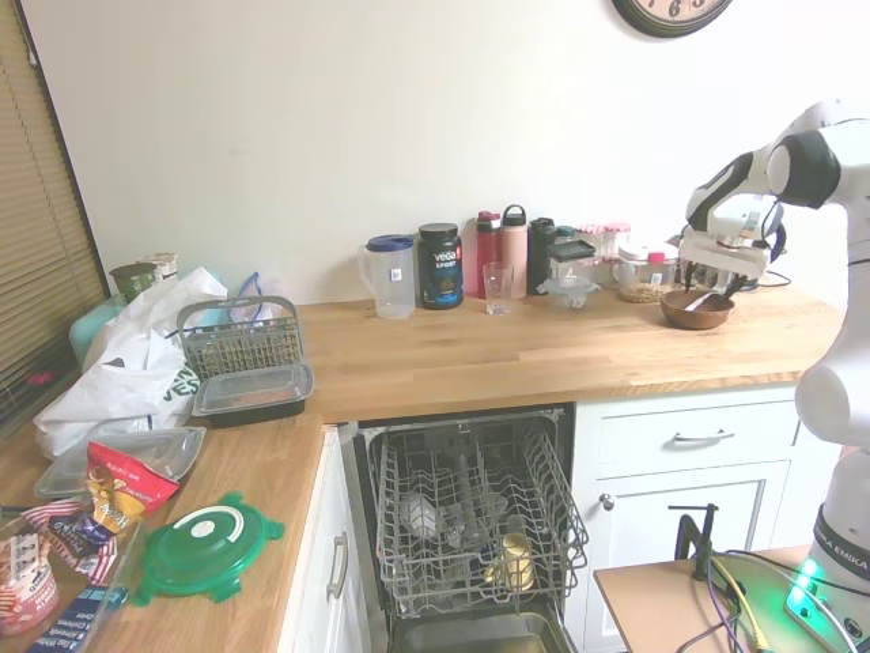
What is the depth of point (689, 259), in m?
1.306
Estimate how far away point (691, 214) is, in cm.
112.5
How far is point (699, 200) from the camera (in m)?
1.099
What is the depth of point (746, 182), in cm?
95.1
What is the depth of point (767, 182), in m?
0.919
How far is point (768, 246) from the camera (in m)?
1.198
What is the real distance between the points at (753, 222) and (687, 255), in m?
0.222
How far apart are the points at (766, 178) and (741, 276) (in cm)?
42.3
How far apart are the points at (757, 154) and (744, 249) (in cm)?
34.7
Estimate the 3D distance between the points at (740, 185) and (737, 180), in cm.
1.2
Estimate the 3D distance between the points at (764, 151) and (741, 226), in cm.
20.7
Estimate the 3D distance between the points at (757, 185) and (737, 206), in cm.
16.1
